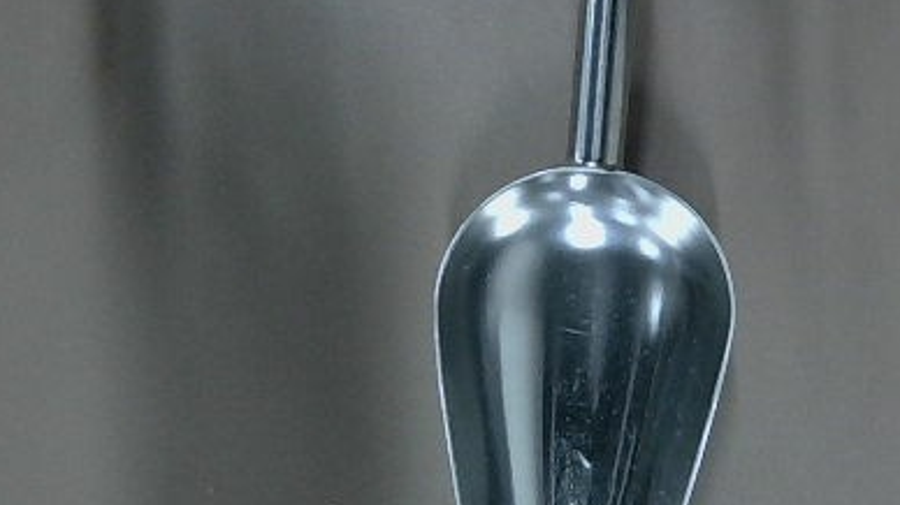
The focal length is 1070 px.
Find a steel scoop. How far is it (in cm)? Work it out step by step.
Position in the image: (588, 397)
Endpoints: (462, 225), (708, 225)
Apparent span = 708 − 462 = 246 px
True span ≈ 8.0 cm
Depth = focal length × true span / apparent span = 1070 × 8.0 / 246 = 34.8 cm
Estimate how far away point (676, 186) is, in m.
0.391
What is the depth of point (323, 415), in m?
0.384
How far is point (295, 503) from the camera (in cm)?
38.2
